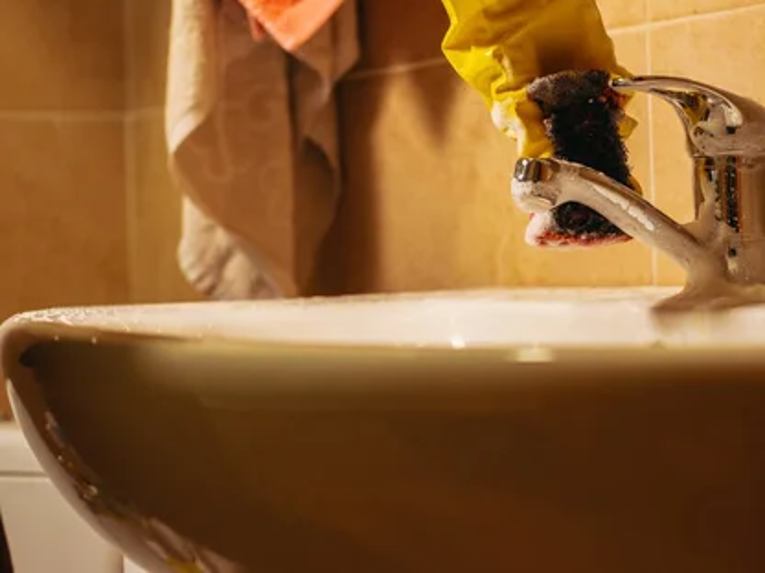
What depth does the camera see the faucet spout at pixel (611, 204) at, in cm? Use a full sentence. Seen from the camera, the faucet spout at pixel (611, 204) lies at a depth of 105.3 cm.
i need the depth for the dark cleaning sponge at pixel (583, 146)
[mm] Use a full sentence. The estimated depth of the dark cleaning sponge at pixel (583, 146) from the camera is 1116 mm.
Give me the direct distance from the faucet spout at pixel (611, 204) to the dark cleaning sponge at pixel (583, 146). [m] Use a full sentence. Between the faucet spout at pixel (611, 204) and the dark cleaning sponge at pixel (583, 146), the distance is 0.072 m.
